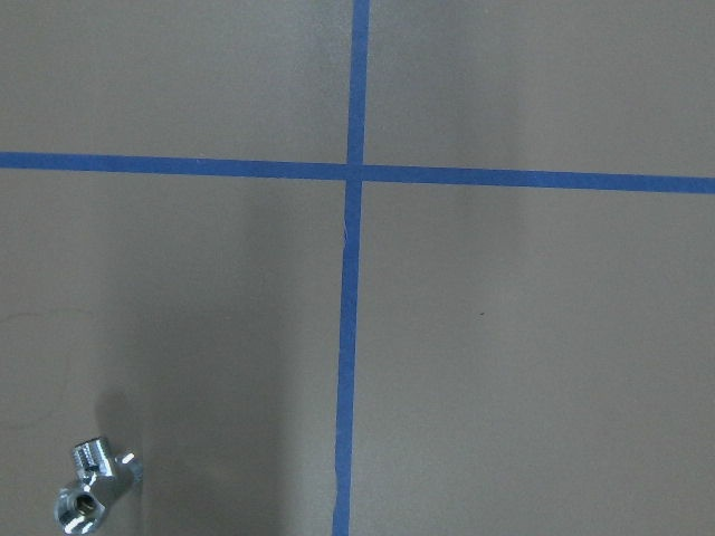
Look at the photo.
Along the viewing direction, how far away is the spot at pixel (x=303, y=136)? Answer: about 0.317 metres
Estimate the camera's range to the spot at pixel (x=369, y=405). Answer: about 0.316 metres
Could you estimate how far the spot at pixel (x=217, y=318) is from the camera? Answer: about 0.315 metres
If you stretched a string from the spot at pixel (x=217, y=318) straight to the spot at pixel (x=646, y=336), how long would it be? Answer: about 0.265 metres
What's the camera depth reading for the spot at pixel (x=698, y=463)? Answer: about 0.319 metres
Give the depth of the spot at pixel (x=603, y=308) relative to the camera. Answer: about 0.319 metres
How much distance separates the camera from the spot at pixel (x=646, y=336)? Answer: about 0.319 metres
